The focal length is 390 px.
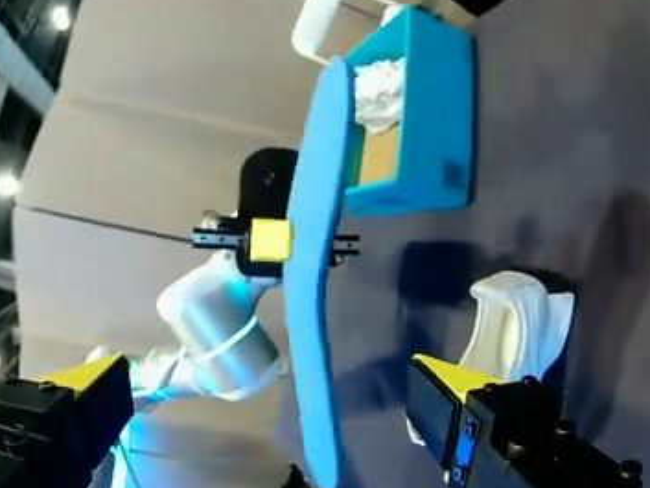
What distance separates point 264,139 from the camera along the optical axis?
6.409 feet

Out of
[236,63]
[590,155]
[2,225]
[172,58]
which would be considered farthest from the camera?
[2,225]

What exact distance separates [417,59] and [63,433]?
0.59 meters

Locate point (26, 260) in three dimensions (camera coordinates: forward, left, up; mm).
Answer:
(1460, 1417, -103)

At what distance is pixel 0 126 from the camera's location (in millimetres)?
3889

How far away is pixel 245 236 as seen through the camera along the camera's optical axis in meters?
0.30

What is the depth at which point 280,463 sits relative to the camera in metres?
2.30

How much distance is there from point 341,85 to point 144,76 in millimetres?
1862

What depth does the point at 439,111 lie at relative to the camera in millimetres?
537

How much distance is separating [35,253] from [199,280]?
61.64 inches

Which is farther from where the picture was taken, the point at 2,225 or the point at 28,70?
the point at 2,225

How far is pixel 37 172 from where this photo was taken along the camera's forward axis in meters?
1.40

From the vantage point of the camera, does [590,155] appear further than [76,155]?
No

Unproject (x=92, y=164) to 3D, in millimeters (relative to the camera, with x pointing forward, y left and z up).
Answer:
(1537, 1066, 361)

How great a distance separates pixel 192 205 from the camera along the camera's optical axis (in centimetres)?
172.8

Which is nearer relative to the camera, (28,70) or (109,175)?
(109,175)

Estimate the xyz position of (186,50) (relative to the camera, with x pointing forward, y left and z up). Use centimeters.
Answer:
(167.1, 66.7, 96.6)

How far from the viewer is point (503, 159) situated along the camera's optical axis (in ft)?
1.66

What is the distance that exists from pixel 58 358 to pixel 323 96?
2.19 meters

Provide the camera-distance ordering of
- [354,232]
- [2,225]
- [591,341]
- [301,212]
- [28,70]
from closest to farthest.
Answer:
[301,212]
[591,341]
[354,232]
[28,70]
[2,225]

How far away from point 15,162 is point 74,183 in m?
4.43

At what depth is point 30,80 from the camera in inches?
149.11

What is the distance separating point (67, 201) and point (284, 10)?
145.9 centimetres
